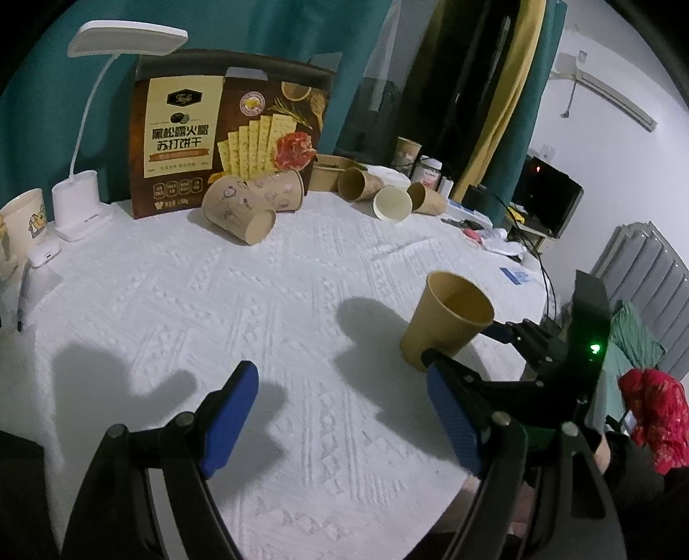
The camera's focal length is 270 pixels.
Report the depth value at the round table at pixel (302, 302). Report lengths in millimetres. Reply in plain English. The round table at pixel (302, 302) has a depth from the camera of 275 mm.
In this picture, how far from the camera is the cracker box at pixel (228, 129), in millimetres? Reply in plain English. The cracker box at pixel (228, 129) appears at a camera distance of 320 mm.
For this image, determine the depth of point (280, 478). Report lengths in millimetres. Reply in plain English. Seen from the camera, point (280, 478) lies at a depth of 140 mm.
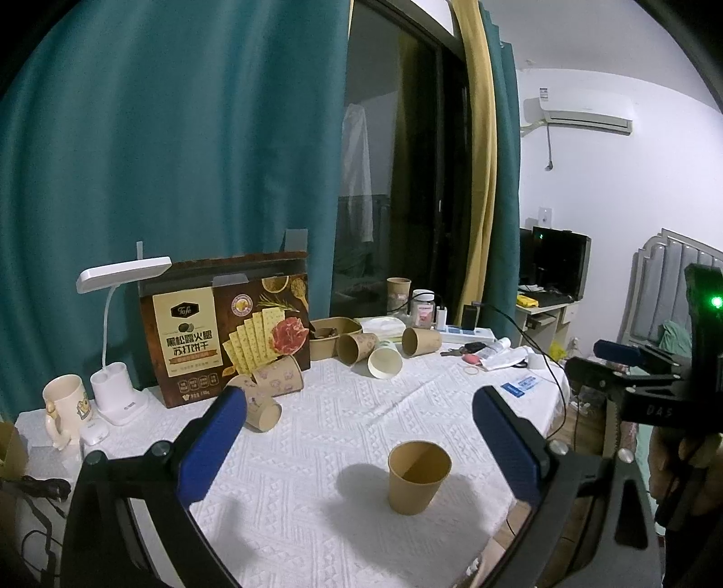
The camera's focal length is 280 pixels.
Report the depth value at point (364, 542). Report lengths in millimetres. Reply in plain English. Point (364, 542) has a depth from the camera of 228 mm.
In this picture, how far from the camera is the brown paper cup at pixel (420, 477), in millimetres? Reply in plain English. The brown paper cup at pixel (420, 477) appears at a camera distance of 301 mm.
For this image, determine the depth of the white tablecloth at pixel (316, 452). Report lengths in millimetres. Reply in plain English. Seen from the camera, the white tablecloth at pixel (316, 452) lies at a depth of 373 mm.
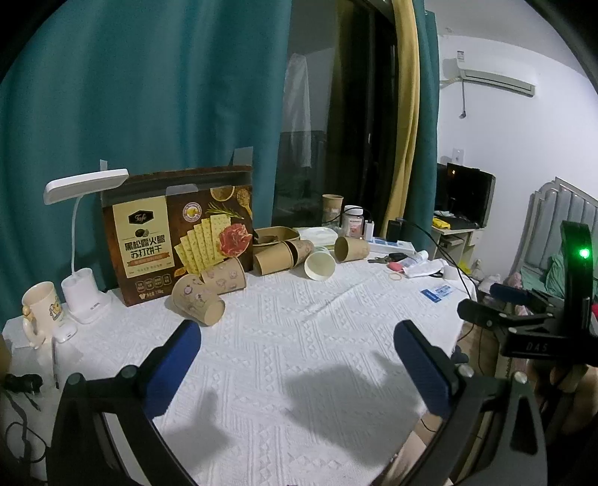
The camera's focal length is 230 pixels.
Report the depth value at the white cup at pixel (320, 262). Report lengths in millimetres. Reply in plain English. The white cup at pixel (320, 262) has a depth from the camera of 549 mm.
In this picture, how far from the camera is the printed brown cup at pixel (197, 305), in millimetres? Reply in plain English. The printed brown cup at pixel (197, 305) appears at a camera distance of 362 mm.
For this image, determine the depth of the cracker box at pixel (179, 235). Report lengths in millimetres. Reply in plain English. Seen from the camera, the cracker box at pixel (179, 235) lies at a depth of 426 mm.
